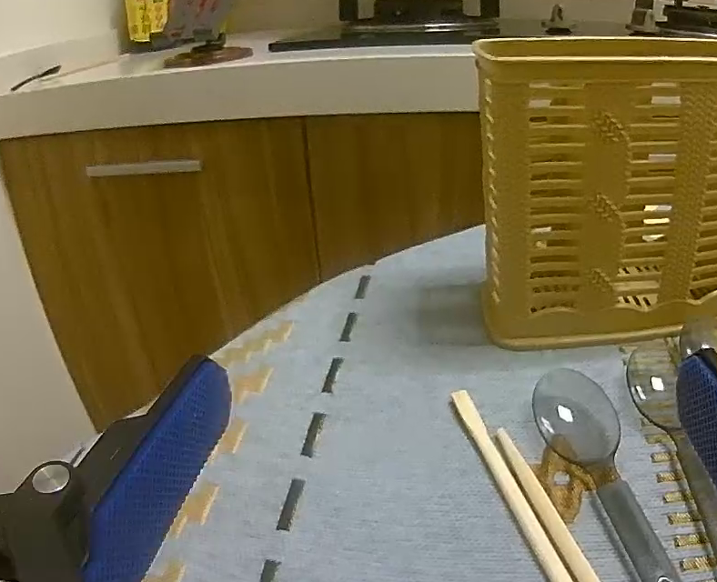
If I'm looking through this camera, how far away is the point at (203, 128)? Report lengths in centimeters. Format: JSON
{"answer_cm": 50.5}
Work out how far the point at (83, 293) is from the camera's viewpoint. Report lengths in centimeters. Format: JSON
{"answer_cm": 64.3}
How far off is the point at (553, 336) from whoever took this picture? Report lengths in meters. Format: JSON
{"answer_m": 0.269}
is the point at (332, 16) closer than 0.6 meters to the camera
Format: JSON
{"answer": false}
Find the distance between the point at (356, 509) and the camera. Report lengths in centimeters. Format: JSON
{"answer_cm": 20.4}
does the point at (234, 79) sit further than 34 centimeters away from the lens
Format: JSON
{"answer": true}
